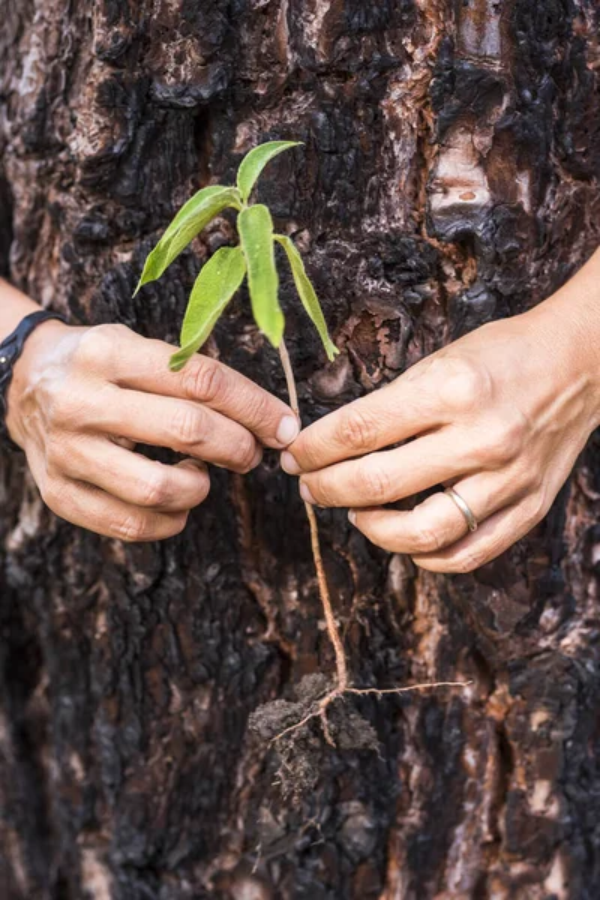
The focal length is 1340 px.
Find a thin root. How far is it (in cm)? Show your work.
Pixel: (359, 692)
Edges: (270, 740), (471, 681)
Size in pixels = √((471 − 270)² + (740 − 681)²) = 209 px
True size ≈ 8.5 cm
Distance from the camera = focal length × true size / size in pixels = 1340 × 8.5 / 209 = 54.5 cm
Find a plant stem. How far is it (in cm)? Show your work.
Pixel: (318, 543)
Edges: (282, 339), (342, 690)
Size in pixels = √((342 − 282)² + (690 − 339)²) = 356 px
True size ≈ 14.4 cm
Distance from the camera = focal length × true size / size in pixels = 1340 × 14.4 / 356 = 54.2 cm
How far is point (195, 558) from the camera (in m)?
0.597
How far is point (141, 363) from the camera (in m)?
0.500
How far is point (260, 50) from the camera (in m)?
0.532
